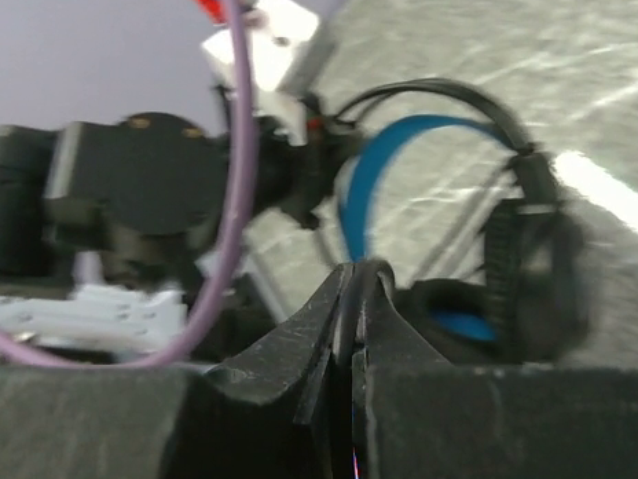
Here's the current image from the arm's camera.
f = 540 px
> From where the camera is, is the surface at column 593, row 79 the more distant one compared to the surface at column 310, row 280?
No
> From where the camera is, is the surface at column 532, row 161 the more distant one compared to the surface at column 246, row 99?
Yes
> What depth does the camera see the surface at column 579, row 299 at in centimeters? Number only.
30.0
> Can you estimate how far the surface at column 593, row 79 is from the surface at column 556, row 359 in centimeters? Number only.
31.3
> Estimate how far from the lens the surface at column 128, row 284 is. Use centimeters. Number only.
30.0
